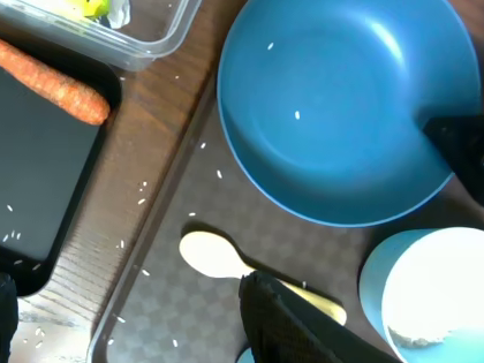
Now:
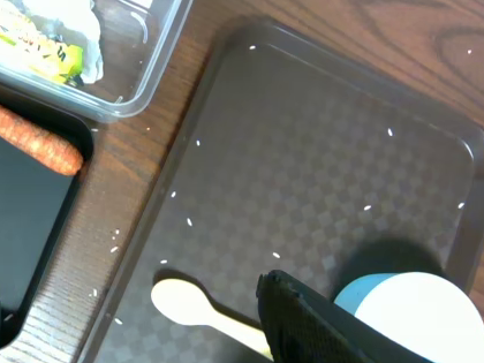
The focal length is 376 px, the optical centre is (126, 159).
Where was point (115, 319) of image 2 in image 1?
[143, 271]
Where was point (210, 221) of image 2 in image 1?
[240, 174]
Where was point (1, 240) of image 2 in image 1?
[28, 191]
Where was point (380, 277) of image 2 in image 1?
[418, 233]
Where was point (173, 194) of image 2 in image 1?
[202, 145]
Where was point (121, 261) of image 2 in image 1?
[148, 213]
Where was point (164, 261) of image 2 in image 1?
[192, 213]
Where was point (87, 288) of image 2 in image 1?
[114, 240]
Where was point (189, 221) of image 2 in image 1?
[219, 174]
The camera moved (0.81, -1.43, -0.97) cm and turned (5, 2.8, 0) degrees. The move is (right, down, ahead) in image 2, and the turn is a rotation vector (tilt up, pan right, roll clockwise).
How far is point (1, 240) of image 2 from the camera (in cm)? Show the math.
In image 1: (28, 191)
Lens distortion: small
With the camera's turn undone = (28, 191) rotated by (-5, -2.8, 0) degrees = (7, 225)
Parallax in y = 225 - 240 = -15 px
Pixels from centre = 225 - 159 = 66 px
Depth = (focal length × move down - pixels from centre × move ahead) / parallax = (376 × (-1.43) - 66 × (-0.97)) / (-15) = (-537.68 - (-64.02)) / (-15) = -473.66 / (-15) = 31.6 cm
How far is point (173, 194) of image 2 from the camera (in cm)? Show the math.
In image 1: (202, 145)
Lens distortion: small
With the camera's turn undone = (202, 145) rotated by (-5, -2.8, 0) degrees = (183, 178)
Parallax in y = 178 - 194 = -16 px
Pixels from centre = 178 - 159 = 19 px
Depth = (focal length × move down - pixels from centre × move ahead) / parallax = (376 × (-1.43) - 19 × (-0.97)) / (-16) = (-537.68 - (-18.43)) / (-16) = -519.25 / (-16) = 32.5 cm
